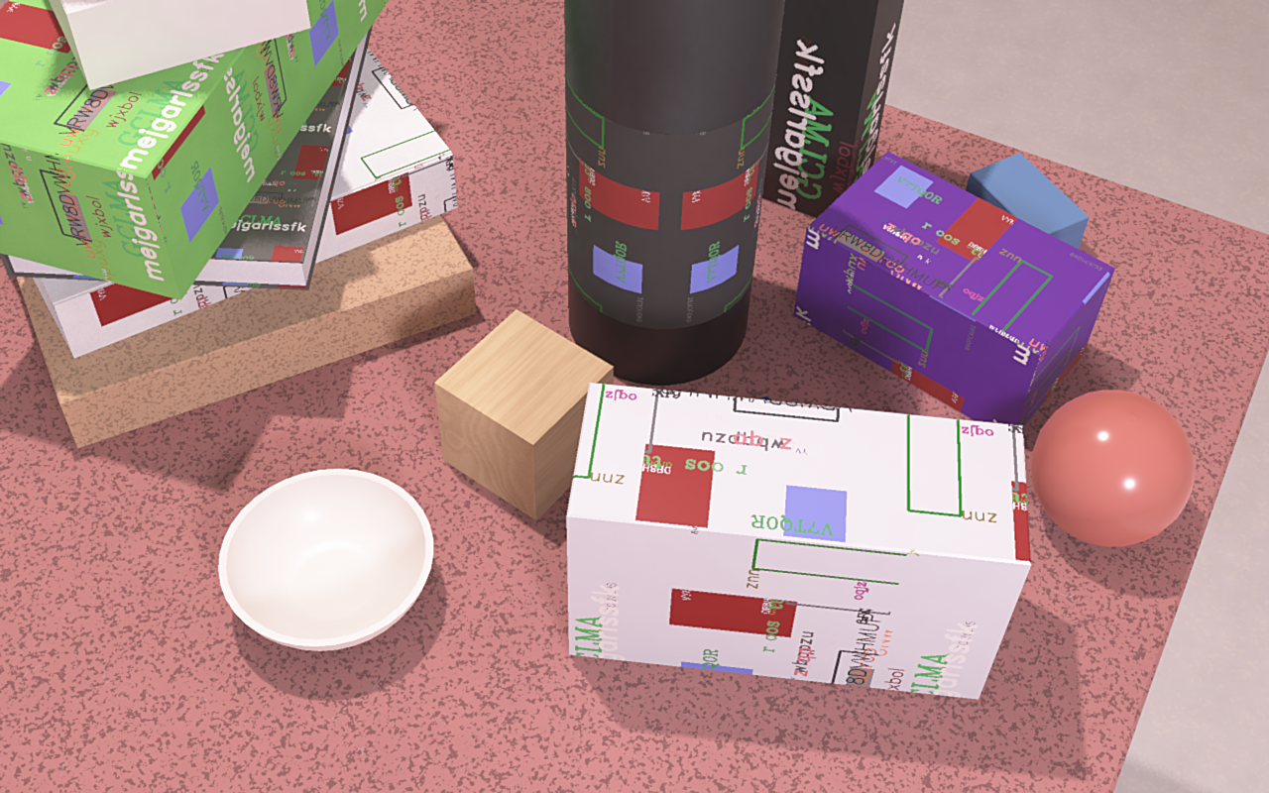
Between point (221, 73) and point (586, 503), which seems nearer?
point (586, 503)

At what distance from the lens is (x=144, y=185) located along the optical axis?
60.0 centimetres

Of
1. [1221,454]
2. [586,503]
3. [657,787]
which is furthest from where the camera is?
[1221,454]

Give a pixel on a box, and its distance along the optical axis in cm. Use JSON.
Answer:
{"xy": [795, 539], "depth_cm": 56.4}

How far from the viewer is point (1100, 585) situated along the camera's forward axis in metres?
0.672

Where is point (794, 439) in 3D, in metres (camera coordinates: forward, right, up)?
(0.592, 0.061, -0.016)

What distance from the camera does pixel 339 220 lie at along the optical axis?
2.389ft

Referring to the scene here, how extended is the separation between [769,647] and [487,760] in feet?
0.394

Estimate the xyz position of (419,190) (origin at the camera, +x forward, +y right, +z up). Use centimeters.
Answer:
(74.3, -10.2, 9.8)

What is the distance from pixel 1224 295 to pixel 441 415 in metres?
0.399

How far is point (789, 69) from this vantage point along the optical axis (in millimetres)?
753

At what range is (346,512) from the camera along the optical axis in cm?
67.4

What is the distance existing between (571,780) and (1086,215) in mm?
389

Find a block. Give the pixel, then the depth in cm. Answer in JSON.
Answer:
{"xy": [519, 411], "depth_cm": 65.6}

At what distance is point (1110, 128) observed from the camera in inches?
79.31

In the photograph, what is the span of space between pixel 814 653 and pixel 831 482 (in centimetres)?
8.2

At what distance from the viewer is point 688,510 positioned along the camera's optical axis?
0.570 metres

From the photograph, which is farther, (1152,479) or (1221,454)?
(1221,454)

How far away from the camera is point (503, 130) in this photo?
2.797ft
